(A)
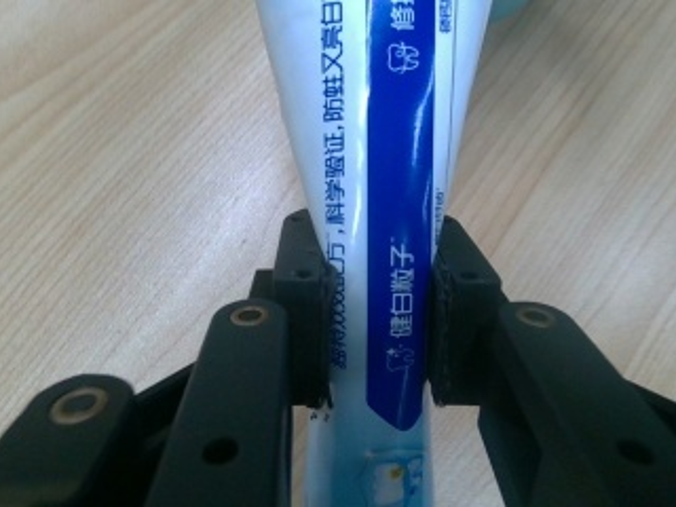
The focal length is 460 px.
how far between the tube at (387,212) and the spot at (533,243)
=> Looks like 11.2 centimeters.
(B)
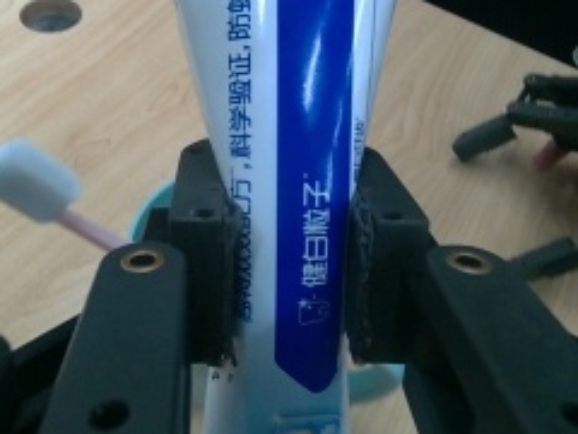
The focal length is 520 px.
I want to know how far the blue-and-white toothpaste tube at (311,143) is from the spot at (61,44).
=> Estimated: 37.0 centimeters.
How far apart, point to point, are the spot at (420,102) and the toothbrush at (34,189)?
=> They're about 34.1 centimeters apart.
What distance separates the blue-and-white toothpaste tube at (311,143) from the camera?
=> Its depth is about 8.7 centimeters.
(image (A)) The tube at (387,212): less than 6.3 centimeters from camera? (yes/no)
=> No.
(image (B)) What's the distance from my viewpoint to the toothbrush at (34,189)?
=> The depth is 13.8 centimeters.
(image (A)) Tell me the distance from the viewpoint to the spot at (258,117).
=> Maybe 17.4 centimeters.
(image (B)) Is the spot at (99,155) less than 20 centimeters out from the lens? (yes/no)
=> No.
